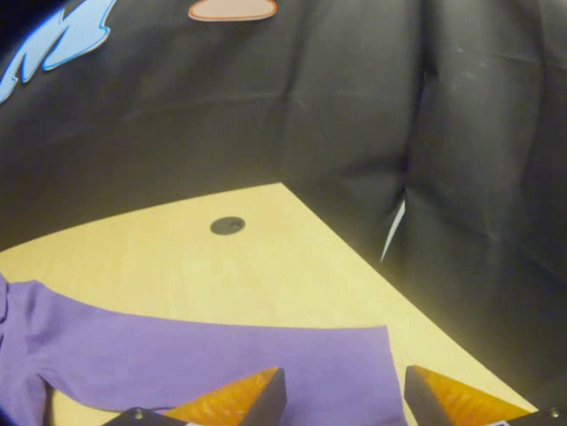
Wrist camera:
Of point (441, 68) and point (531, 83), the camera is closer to point (531, 83).
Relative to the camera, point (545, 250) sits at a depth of 29.1 centimeters.
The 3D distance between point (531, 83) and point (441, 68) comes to 20.0 centimeters.
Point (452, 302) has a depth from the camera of 46.5 centimeters.
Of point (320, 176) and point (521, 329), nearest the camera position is point (521, 329).
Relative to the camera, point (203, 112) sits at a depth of 50.7 centimeters.
